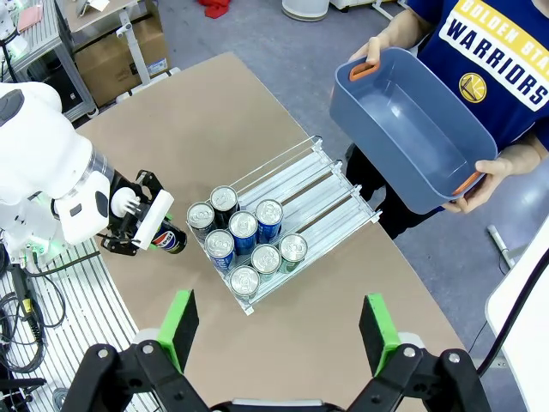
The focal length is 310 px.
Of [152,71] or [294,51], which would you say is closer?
[152,71]

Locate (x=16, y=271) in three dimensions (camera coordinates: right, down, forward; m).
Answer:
(-0.752, 0.163, 0.667)

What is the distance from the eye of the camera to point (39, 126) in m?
0.245

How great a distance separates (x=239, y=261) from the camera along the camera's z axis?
2.101 feet

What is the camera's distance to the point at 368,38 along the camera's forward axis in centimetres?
218.7

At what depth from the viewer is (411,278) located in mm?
675

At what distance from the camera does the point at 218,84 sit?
0.829m

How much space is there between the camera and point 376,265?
0.680m

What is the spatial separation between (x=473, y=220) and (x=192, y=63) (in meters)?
2.202

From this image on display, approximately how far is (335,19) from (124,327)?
2.656 m

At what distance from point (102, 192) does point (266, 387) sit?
1.619 feet

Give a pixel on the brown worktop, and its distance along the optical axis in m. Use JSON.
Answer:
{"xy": [342, 344], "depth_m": 0.615}

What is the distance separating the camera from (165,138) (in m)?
0.756

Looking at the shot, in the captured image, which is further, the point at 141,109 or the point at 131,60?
the point at 131,60

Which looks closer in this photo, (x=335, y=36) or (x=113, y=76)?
(x=113, y=76)

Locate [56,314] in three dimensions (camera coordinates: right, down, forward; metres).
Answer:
(-0.623, 0.282, 0.696)

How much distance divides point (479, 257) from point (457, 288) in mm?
285

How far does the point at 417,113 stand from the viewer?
0.578m
